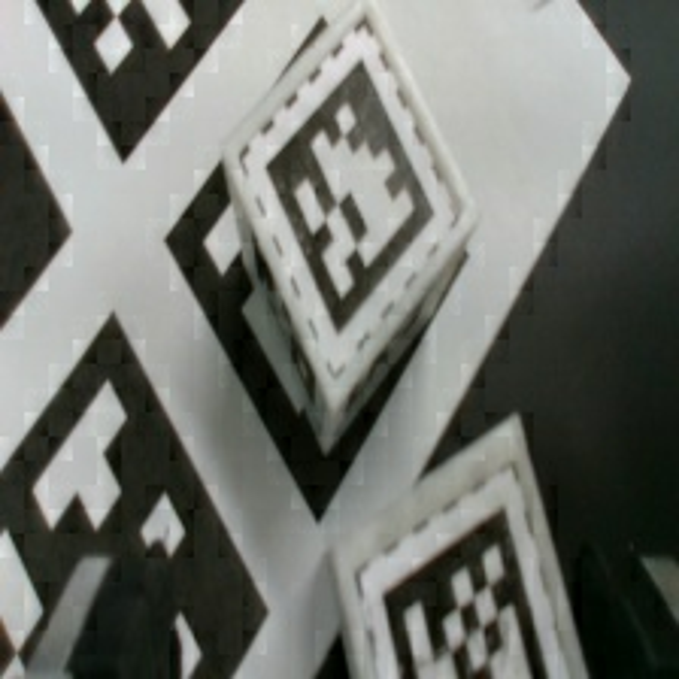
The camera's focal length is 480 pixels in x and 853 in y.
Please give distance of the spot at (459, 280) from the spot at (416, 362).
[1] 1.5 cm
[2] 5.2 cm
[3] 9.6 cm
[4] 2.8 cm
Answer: 1
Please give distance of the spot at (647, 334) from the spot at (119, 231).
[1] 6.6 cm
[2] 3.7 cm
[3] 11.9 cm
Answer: 3
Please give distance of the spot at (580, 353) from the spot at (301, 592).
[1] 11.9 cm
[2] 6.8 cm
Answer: 2
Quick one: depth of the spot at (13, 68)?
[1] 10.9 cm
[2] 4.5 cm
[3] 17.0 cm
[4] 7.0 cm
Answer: 1
